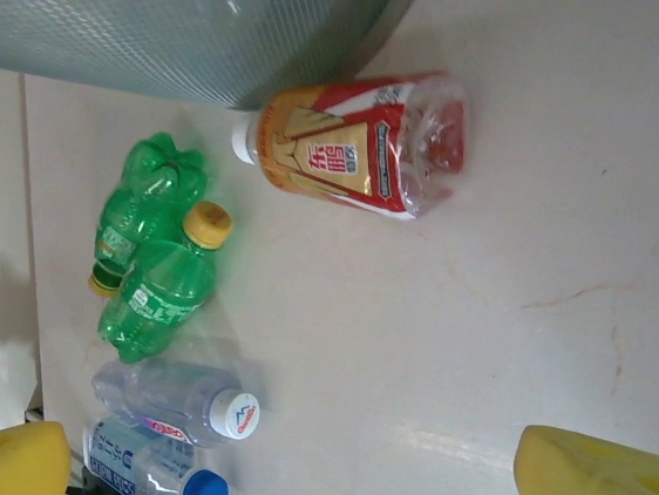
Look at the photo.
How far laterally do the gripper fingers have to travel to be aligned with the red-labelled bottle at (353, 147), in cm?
Best guess: 2.6 cm to the right.
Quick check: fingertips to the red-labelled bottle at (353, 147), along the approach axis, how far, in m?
Still 0.135 m.
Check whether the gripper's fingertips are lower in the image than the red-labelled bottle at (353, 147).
Yes.
